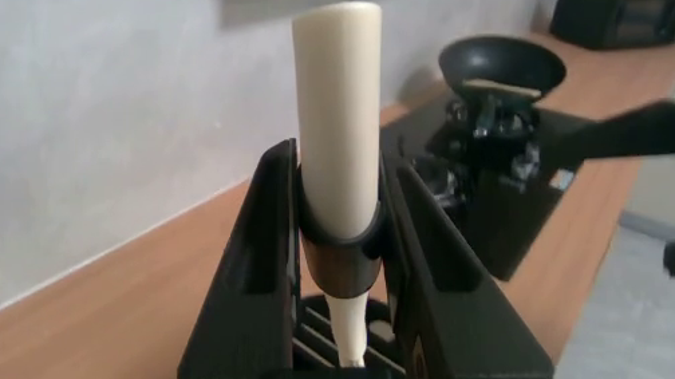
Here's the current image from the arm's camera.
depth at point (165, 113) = 685 mm
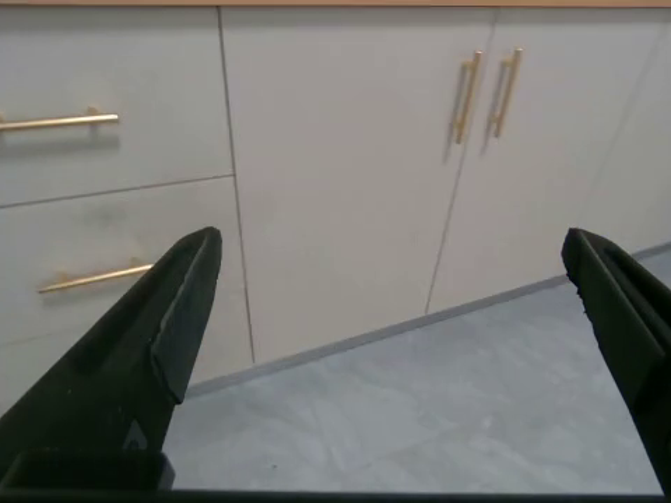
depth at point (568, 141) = 953 mm
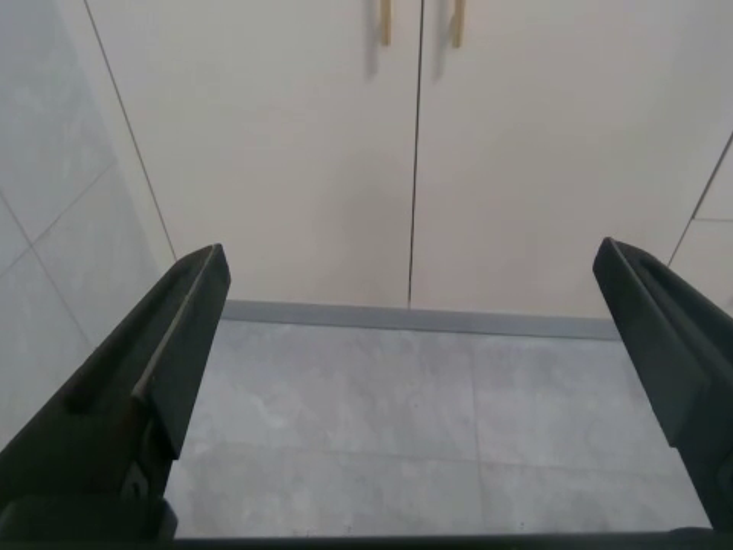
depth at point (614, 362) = 957 mm
